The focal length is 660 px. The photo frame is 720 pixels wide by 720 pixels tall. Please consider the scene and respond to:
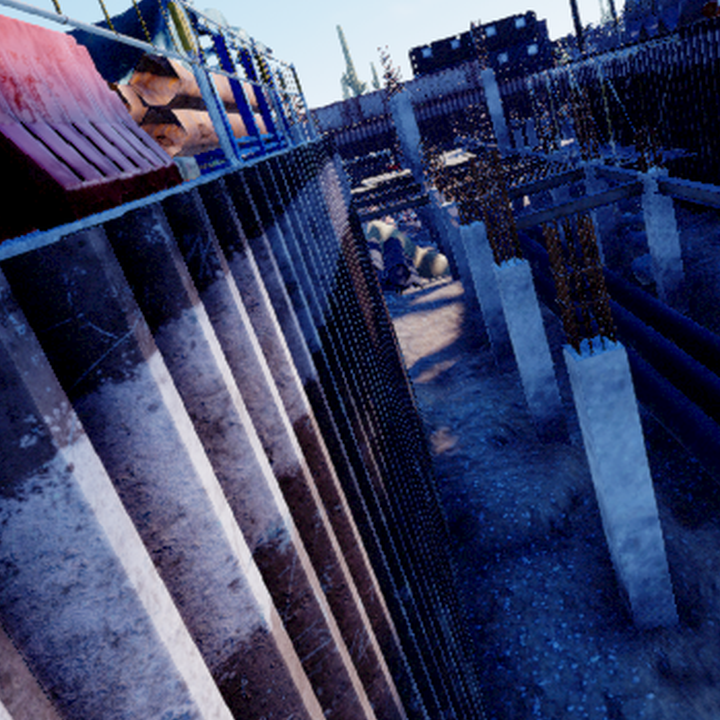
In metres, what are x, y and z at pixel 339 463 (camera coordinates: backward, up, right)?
(-4.09, -0.62, -0.10)

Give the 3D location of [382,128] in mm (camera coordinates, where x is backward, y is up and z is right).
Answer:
(-58375, 20683, 2263)

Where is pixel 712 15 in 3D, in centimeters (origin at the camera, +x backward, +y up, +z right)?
(-2061, 1157, 1185)

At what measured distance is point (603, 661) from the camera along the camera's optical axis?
8.74m

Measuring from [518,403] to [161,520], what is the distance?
50.5 feet

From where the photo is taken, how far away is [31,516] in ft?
4.21

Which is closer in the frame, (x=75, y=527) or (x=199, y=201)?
(x=75, y=527)

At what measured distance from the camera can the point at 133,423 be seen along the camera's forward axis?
1.76 m

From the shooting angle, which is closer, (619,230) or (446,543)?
(446,543)

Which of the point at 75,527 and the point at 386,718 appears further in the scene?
the point at 386,718

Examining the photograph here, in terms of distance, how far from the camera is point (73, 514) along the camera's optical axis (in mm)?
1332

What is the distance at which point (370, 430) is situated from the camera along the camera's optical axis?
5704 millimetres

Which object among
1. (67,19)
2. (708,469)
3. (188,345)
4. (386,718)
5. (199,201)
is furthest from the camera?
(708,469)

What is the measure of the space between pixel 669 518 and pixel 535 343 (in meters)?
4.02

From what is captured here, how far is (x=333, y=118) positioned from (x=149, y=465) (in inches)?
2472

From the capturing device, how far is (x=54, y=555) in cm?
131

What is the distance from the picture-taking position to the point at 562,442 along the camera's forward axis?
13509 mm

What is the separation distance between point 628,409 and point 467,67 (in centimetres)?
5802

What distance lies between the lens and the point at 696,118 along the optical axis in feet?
71.4

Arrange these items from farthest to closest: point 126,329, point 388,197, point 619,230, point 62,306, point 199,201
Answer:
point 388,197
point 619,230
point 199,201
point 126,329
point 62,306

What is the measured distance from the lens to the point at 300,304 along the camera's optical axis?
428cm

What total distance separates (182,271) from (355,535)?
2046 millimetres

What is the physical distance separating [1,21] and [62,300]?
6.39 feet
